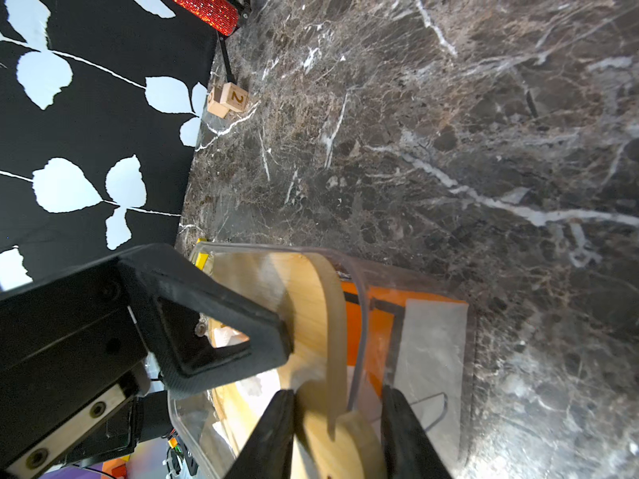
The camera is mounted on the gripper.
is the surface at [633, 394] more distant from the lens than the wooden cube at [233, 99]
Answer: No
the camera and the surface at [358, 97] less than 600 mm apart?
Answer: Yes
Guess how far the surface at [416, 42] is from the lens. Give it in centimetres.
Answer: 21.3 cm
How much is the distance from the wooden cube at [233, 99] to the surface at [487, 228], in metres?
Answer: 0.416 m
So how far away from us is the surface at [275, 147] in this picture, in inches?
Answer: 14.0 in
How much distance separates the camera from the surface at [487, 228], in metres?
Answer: 0.155 m
